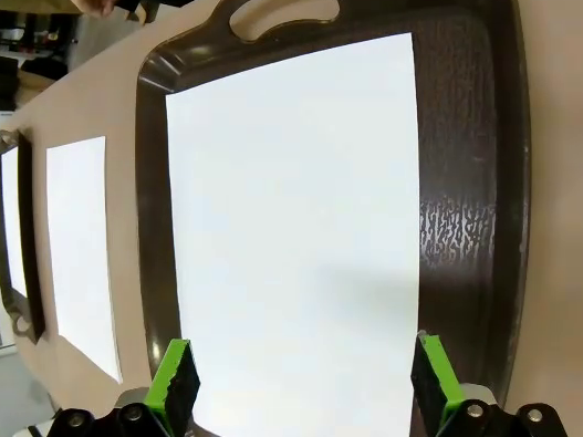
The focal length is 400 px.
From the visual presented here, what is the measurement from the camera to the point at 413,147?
7.74 inches

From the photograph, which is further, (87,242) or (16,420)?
(16,420)

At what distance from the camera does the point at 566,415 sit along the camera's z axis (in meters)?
0.153

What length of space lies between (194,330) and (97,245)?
18.2 cm

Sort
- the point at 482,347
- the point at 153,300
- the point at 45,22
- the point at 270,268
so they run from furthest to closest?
the point at 45,22 → the point at 153,300 → the point at 270,268 → the point at 482,347

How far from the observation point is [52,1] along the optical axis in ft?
4.964

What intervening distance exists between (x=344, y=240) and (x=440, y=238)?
56 mm

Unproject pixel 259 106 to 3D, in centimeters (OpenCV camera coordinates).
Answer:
(-2.1, -7.3, 25.6)

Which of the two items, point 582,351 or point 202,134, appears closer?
point 582,351

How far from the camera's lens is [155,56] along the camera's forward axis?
29.2cm

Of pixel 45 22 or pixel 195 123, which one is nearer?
pixel 195 123

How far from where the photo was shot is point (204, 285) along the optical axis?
304mm

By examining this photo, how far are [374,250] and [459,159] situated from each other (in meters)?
0.067

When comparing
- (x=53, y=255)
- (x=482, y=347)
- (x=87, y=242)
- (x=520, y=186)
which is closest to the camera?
(x=520, y=186)

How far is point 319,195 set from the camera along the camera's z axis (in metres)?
0.233

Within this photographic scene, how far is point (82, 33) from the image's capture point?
2.431m

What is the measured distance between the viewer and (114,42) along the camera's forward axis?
2106 mm

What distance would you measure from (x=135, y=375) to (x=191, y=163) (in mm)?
257

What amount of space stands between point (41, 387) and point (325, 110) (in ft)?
18.447

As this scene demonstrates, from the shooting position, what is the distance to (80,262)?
459 mm

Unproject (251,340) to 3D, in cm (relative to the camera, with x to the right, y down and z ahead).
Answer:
(-2.9, 8.7, 27.7)

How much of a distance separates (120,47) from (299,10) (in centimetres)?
24.1

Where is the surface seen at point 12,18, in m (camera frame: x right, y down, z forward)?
(-2.174, -1.564, 2.270)
